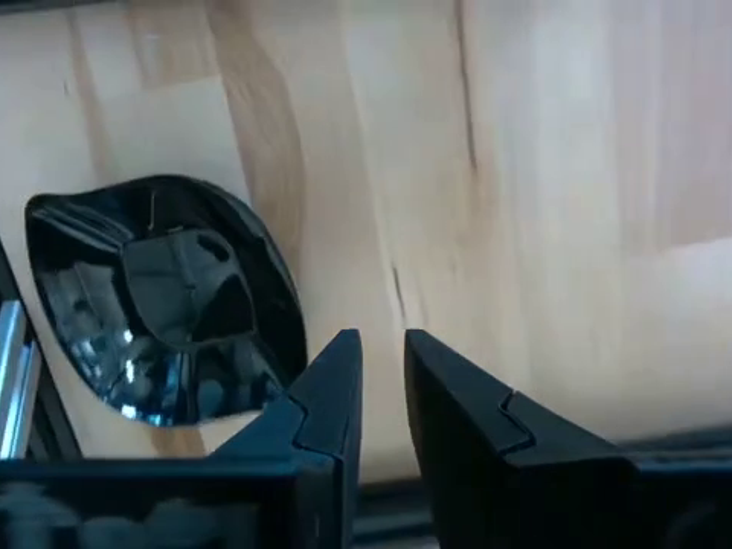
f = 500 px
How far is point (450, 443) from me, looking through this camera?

7.9 cm.

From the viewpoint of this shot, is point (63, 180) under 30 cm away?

Yes.

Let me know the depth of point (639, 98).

17.4 cm.

